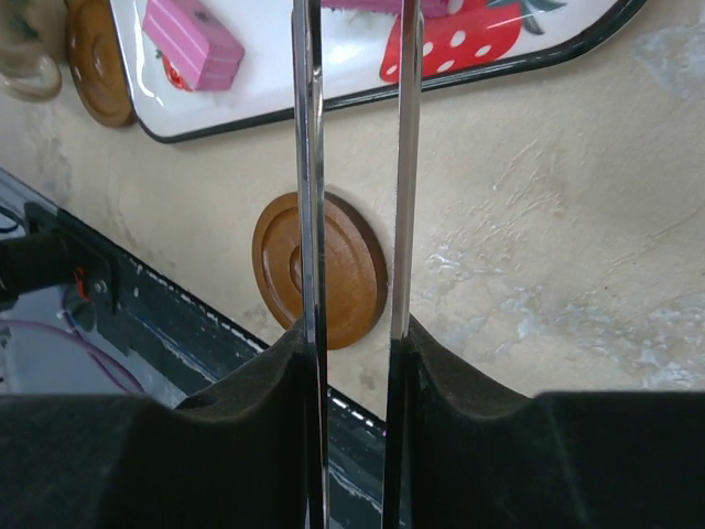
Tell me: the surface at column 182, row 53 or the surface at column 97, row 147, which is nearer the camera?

The surface at column 182, row 53

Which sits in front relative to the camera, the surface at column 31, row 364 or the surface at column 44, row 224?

The surface at column 44, row 224

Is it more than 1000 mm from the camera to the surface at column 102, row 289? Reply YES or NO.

NO

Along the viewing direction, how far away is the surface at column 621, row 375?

207 mm

